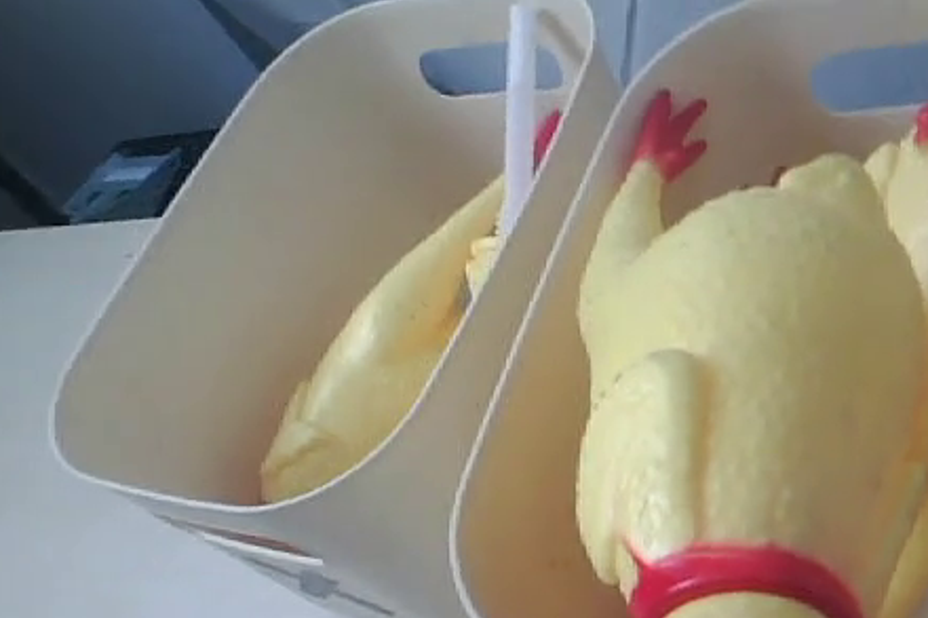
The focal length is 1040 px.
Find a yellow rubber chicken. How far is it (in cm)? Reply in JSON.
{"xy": [749, 492], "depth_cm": 21.8}
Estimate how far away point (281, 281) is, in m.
0.48
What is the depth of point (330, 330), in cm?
50.2
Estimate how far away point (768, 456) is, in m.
0.22
